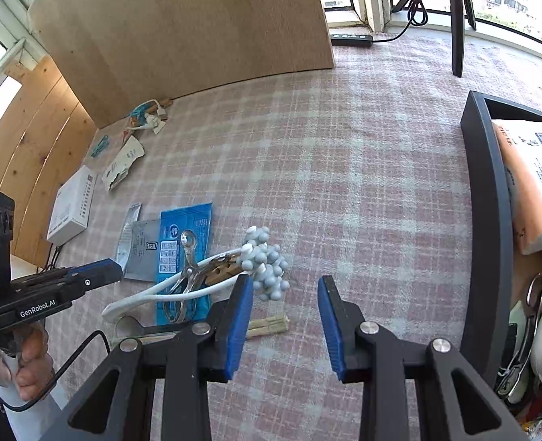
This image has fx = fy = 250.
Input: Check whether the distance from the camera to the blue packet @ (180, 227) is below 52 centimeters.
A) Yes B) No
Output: A) Yes
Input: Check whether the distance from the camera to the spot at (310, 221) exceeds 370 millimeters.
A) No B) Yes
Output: A) No
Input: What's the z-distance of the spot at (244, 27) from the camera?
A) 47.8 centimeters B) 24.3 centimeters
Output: B) 24.3 centimeters
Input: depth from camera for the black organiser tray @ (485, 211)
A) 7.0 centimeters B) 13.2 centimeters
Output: B) 13.2 centimeters
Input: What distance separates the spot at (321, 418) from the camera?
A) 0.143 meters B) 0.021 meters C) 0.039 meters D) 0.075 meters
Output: A) 0.143 meters
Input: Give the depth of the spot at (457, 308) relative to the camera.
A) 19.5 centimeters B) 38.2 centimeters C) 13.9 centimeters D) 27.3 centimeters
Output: C) 13.9 centimeters
